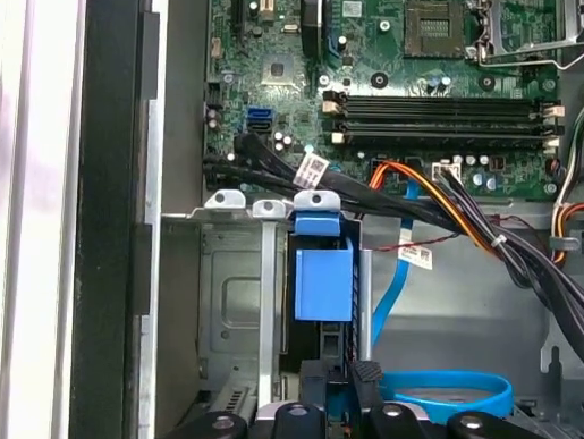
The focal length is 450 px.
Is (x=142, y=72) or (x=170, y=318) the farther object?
(x=170, y=318)

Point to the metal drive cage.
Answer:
(234, 294)

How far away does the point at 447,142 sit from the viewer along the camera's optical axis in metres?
0.29

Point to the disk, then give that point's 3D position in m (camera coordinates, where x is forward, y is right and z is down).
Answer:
(322, 284), at (0.166, 0.011, 0.024)

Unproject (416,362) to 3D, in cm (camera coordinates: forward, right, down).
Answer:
(31.9, 8.9, 10.2)

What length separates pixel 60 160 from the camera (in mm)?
336

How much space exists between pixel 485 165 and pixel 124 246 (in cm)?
24.2

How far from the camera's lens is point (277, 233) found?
175 mm

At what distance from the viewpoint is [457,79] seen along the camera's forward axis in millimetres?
304

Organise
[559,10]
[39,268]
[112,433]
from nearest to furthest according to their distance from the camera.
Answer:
[112,433]
[559,10]
[39,268]

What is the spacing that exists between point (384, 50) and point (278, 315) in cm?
21.6

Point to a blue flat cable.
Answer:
[448,396]

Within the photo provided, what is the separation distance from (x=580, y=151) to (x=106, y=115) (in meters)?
0.30

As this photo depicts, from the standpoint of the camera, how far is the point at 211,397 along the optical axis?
1.038ft

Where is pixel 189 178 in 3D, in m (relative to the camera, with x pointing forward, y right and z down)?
(0.271, -0.061, -0.024)

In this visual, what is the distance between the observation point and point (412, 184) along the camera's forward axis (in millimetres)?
270

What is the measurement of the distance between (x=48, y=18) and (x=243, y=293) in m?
0.25

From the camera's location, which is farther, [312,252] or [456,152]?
[456,152]

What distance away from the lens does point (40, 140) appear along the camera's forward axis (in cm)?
33.8

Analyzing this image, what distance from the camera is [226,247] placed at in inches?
12.78
